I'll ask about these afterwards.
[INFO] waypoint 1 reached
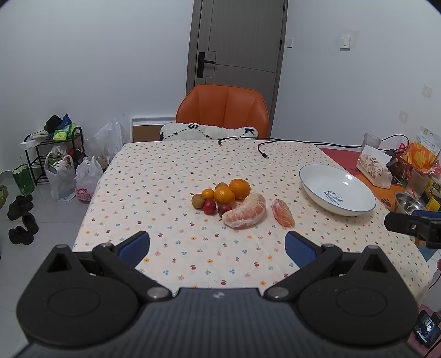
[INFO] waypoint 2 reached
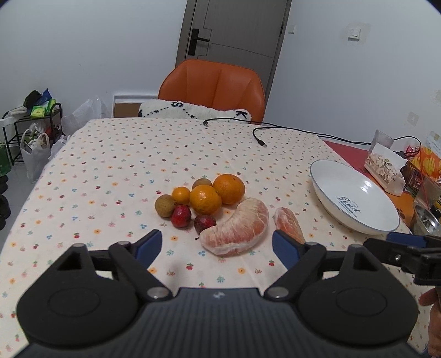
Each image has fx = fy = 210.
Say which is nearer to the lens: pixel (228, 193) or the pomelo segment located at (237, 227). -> pomelo segment located at (237, 227)
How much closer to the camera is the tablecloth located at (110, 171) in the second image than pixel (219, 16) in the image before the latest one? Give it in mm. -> 1039
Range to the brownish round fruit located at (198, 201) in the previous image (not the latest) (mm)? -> 356
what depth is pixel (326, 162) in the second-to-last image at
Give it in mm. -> 620
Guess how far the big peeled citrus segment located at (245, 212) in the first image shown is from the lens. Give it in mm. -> 335
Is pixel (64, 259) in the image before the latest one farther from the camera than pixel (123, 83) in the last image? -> No.
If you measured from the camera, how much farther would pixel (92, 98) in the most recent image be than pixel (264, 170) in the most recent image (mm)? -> 855
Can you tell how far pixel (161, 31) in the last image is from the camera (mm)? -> 1216
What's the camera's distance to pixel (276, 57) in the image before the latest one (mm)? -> 1622
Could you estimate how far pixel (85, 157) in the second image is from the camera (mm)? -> 301
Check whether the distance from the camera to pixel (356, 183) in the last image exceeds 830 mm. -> No.
